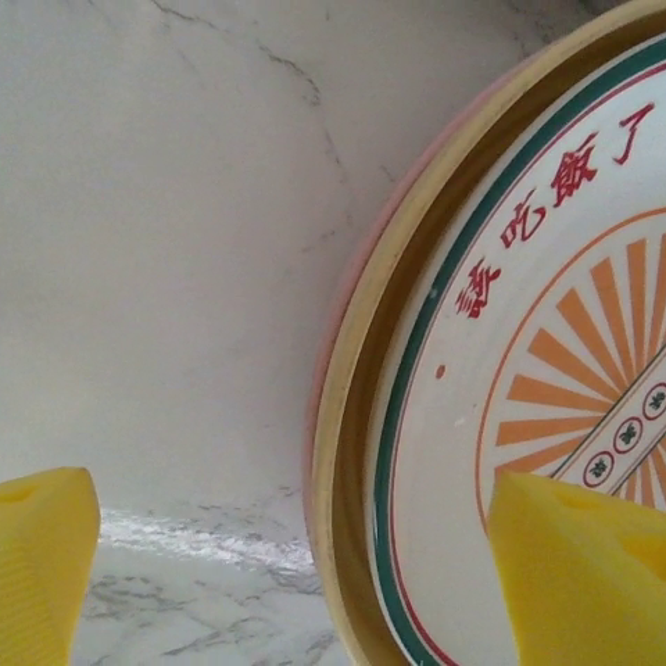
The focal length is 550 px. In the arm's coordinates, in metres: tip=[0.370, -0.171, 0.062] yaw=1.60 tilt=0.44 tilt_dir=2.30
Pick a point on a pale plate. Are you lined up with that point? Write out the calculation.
Pale plate: pixel (562, 347)
Where the gripper would land: (230, 404)
Gap right in the image ~ 0.078 m
Gap up in the image ~ 0.016 m
Image right, in the arm's axes = (cos(yaw), sin(yaw)) = (cos(1.60), sin(1.60)) = (-0.029, 1.000)
Image up, in the arm's axes = (-sin(yaw), cos(yaw)) = (-1.000, -0.029)
Move = gap right * image right + gap up * image up = 0.078 * (-0.029, 1.000) + 0.016 * (-1.000, -0.029) = (-0.018, 0.078) m
Target = tip + move = (0.370, -0.171) + (-0.018, 0.078) = (0.352, -0.093) m
Distance to move = sqrt((-0.018)**2 + 0.078**2) = 0.080 m
Lined up (within 0.02 m)? 0.080 >= 0.02, so no
